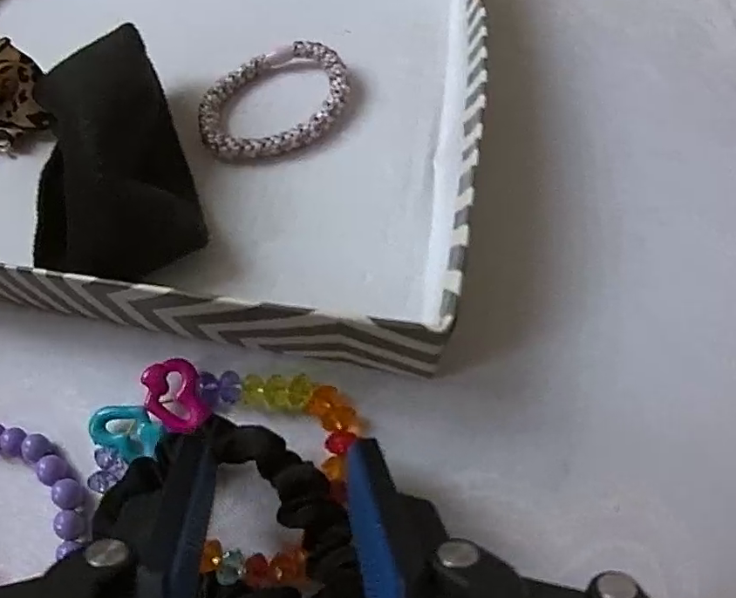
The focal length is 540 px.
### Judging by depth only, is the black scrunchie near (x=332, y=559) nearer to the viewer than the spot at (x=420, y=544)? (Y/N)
N

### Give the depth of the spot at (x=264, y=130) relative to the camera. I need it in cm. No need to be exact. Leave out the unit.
19

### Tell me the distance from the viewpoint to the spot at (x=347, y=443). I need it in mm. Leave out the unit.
134

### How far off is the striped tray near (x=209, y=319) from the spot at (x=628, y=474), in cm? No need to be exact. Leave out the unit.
12

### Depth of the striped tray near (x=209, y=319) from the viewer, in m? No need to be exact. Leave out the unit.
0.13

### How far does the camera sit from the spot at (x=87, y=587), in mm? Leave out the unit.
62

